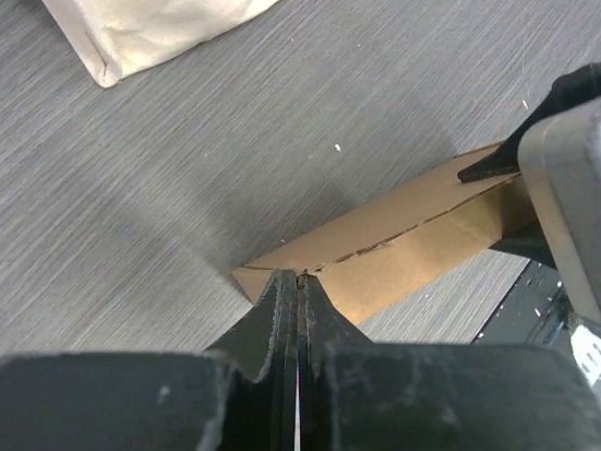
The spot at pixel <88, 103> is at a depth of 26.7cm.
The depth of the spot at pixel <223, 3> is 25.2cm.
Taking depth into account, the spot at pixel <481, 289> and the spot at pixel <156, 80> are 29.4cm apart.
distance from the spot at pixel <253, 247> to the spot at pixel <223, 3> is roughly 15.3cm
